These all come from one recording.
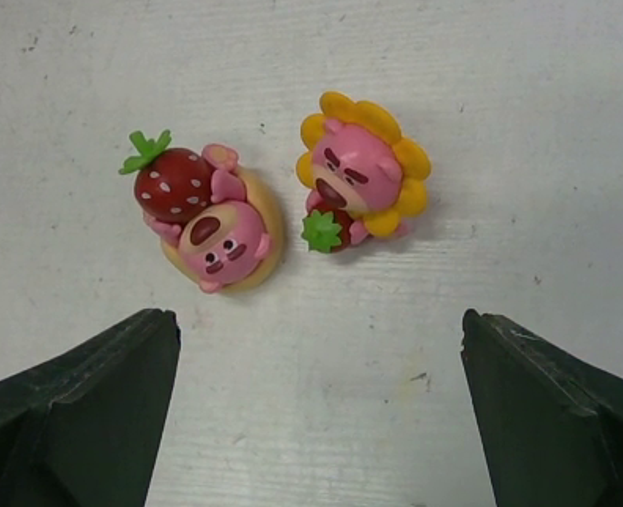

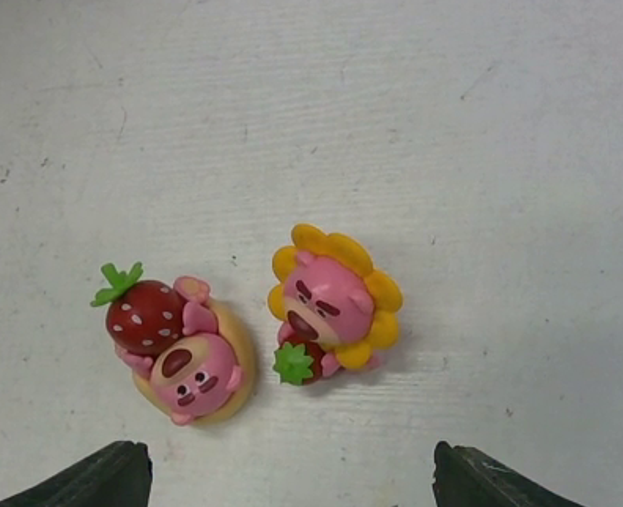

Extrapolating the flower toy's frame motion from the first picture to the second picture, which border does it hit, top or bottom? Bottom
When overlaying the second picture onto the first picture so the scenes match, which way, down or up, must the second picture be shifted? Up
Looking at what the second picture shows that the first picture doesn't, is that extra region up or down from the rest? Up
